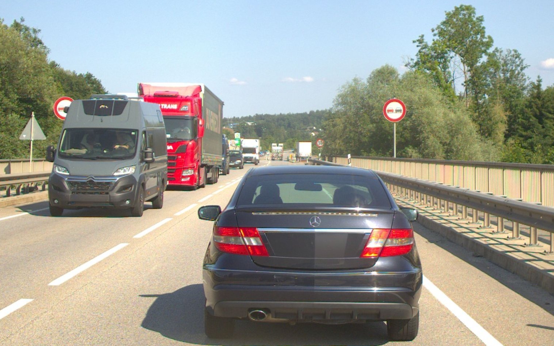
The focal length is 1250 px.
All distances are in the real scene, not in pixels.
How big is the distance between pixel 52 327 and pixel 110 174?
673 inches

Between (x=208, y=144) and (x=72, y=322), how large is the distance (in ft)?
118

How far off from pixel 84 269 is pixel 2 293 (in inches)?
99.4

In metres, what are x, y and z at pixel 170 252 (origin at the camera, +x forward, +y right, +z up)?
(18.45, -1.56, -1.15)

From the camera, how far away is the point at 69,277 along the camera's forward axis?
14775 millimetres

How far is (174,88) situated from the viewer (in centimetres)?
4825

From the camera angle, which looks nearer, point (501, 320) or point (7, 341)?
point (7, 341)

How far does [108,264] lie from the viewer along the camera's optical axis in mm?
16411

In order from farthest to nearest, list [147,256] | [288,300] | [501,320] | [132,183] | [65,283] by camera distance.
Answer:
[132,183]
[147,256]
[65,283]
[501,320]
[288,300]

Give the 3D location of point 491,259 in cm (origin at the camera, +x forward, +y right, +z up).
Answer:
(1743, 299, -120)

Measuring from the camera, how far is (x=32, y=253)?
17.9 metres

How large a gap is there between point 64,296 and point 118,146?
19103 millimetres

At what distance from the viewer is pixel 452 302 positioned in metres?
12.6

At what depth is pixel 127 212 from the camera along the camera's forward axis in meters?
29.5

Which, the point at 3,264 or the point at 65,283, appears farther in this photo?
the point at 3,264

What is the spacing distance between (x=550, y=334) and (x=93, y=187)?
1858 centimetres

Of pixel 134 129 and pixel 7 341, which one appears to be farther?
pixel 134 129

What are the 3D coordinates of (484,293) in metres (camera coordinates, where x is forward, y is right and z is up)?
(13.39, 2.22, -1.28)

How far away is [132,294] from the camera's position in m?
13.3

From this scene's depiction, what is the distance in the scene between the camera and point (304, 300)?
831 centimetres

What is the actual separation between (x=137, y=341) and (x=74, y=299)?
291 cm

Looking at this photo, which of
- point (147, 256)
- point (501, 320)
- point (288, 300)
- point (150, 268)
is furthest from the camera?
point (147, 256)

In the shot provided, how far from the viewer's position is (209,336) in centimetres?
909
